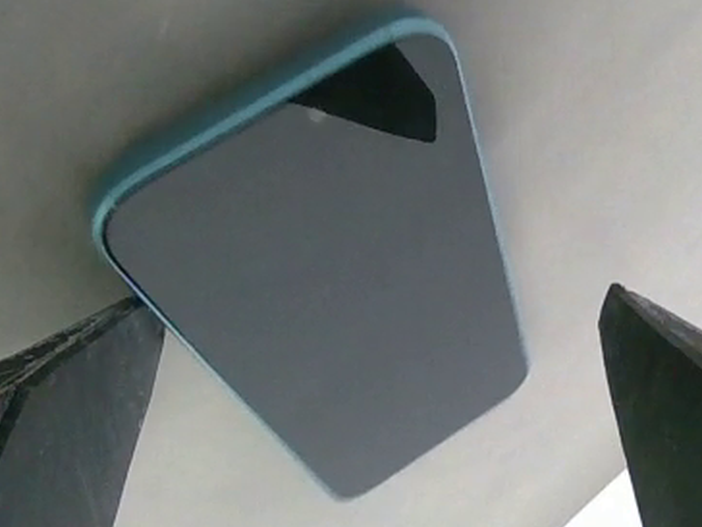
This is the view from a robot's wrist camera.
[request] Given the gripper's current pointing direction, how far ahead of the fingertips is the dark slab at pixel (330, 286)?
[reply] 13 mm
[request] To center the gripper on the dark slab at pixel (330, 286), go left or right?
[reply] Left
